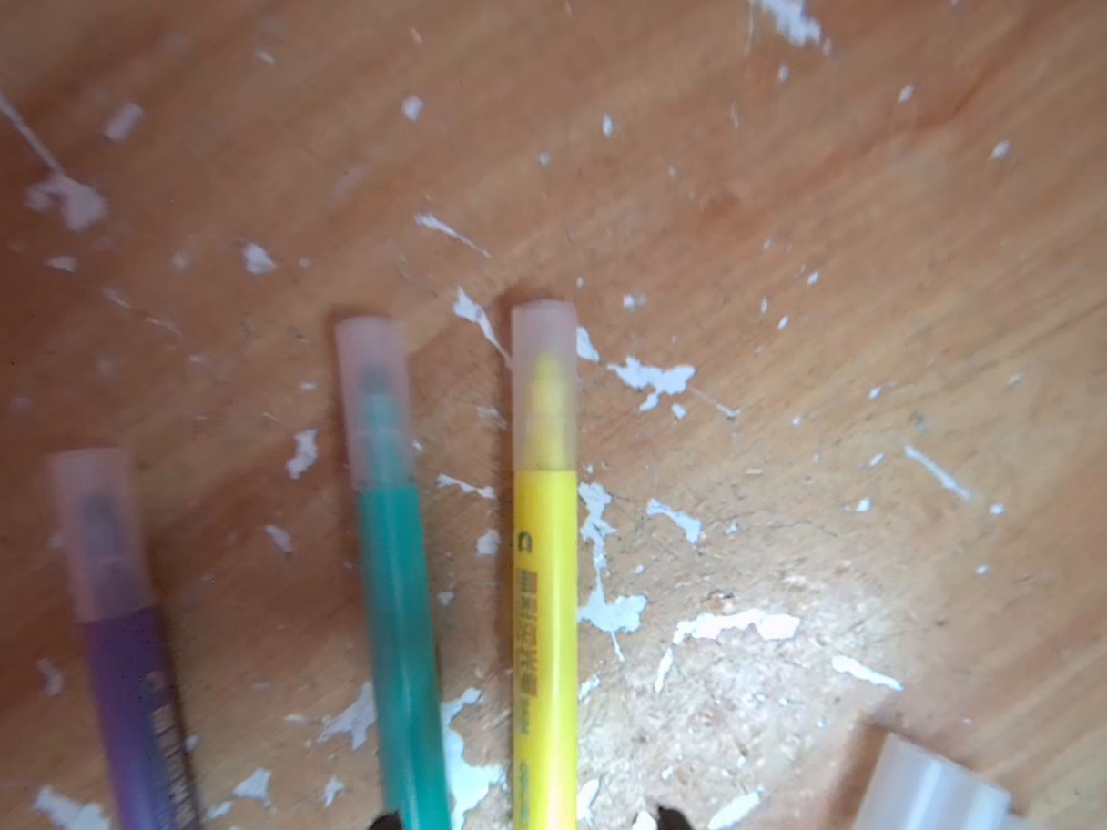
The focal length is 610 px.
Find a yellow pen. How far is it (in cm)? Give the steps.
Pixel: (544, 671)
Edges: (512, 604), (578, 604)
Span in the image = 578 - 512 = 66 px
True span ≈ 1.5 cm
Depth = focal length * true span / span in the image = 610 * 1.5 / 66 = 13.9 cm
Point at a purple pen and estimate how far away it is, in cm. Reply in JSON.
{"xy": [144, 775], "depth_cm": 14.2}
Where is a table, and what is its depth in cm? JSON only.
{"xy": [954, 255], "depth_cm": 15.4}
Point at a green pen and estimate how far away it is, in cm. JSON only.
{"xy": [403, 634], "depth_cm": 14.3}
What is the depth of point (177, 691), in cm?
15.2
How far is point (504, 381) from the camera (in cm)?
15.2
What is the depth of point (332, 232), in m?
0.149
